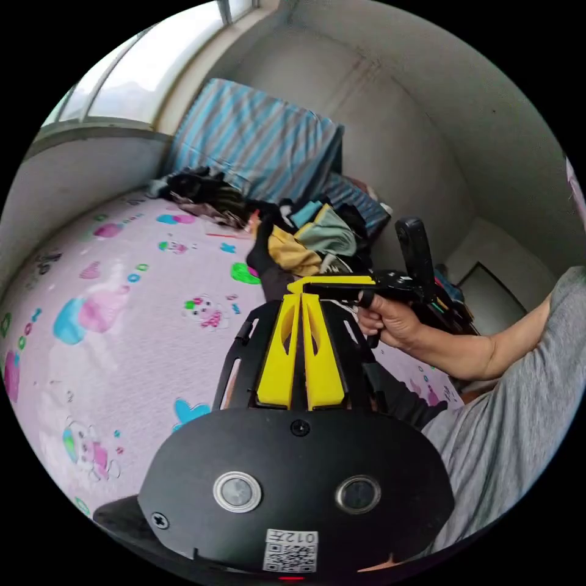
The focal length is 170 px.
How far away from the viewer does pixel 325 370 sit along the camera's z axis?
0.241ft

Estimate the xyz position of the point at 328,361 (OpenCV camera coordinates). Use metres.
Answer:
(0.015, 0.030, 0.078)

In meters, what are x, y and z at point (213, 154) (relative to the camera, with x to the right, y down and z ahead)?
(-0.712, -1.239, 1.076)

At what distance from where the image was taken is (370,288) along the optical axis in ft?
0.613

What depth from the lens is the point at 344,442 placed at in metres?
0.042

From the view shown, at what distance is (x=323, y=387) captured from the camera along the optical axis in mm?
66

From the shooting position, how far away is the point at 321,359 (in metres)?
0.078

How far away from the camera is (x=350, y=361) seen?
7.7 cm

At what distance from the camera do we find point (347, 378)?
0.069 m

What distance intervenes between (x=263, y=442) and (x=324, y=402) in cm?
2.9

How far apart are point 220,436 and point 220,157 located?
177.6cm

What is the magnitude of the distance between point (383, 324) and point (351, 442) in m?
0.199

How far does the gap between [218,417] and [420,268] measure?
22.5cm

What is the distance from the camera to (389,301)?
0.631ft

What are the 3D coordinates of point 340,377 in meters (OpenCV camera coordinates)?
(0.020, 0.035, 0.071)

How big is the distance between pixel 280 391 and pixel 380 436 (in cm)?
4.2

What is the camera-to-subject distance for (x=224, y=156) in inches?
44.20

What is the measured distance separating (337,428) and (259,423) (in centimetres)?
2.6
